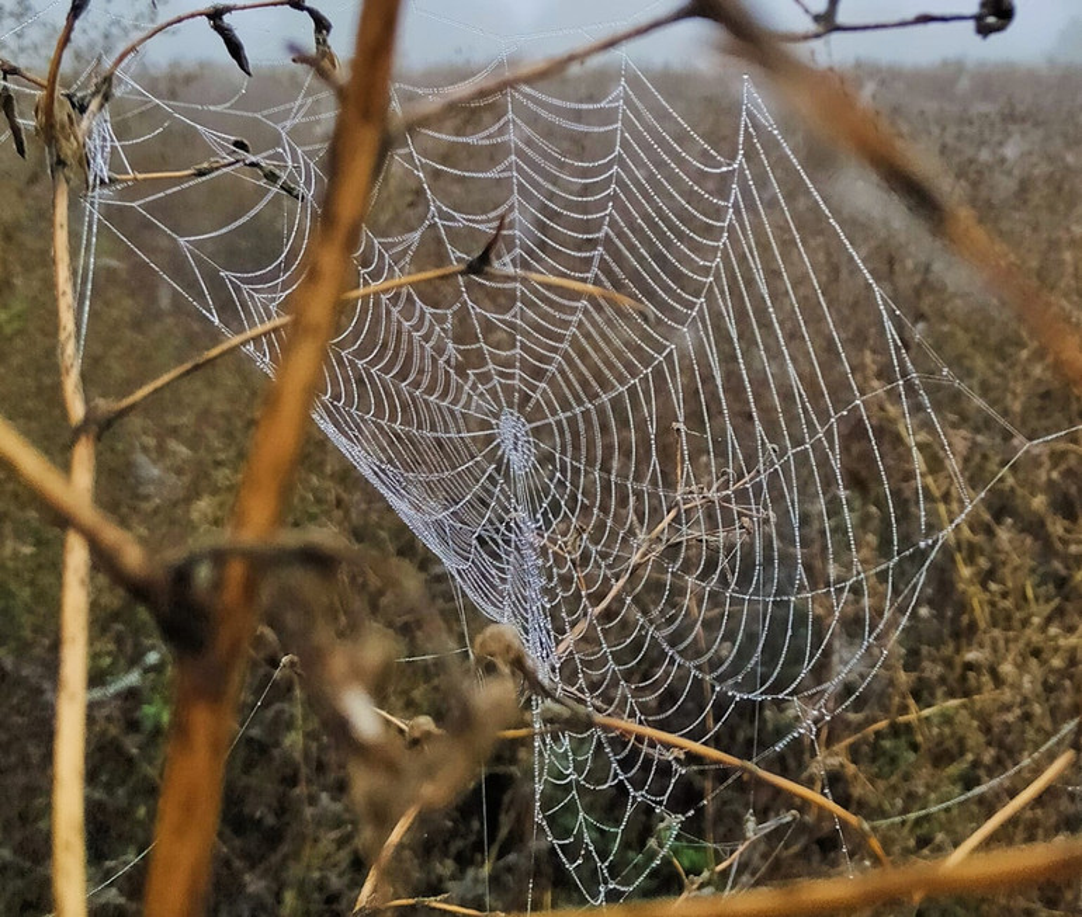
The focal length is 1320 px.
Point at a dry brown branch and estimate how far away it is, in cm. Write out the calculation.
Position in the image: (70, 548)
Endpoints: (70, 7), (77, 913)
Size in pixels = √((77 - 70)² + (913 - 7)²) = 906 px
Physical size ≈ 22.5 cm
Distance from the camera = focal length × physical size / size in pixels = 1320 × 22.5 / 906 = 32.8 cm
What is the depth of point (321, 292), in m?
0.233
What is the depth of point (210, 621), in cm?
22.8
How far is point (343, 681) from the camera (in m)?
0.223
